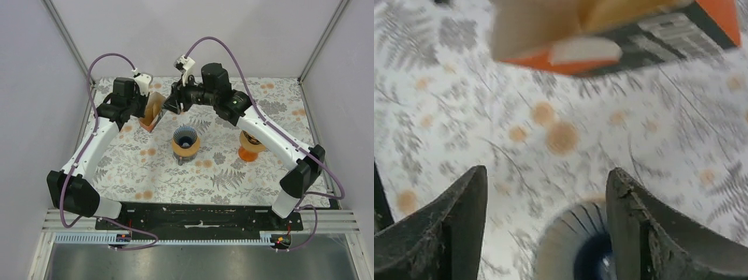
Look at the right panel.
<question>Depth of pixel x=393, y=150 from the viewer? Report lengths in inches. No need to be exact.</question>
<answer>Pixel x=393, y=150 sits about 22 in away.</answer>
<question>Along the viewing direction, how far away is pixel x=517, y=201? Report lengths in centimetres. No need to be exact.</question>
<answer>It's roughly 48 cm from the lens.</answer>
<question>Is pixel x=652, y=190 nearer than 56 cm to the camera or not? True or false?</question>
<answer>true</answer>
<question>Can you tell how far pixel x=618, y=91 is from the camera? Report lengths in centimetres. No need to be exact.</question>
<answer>I'd estimate 49 cm.</answer>
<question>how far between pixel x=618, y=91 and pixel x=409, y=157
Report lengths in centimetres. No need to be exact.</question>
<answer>Roughly 28 cm in a straight line.</answer>
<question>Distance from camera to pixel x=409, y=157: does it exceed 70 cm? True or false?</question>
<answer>false</answer>
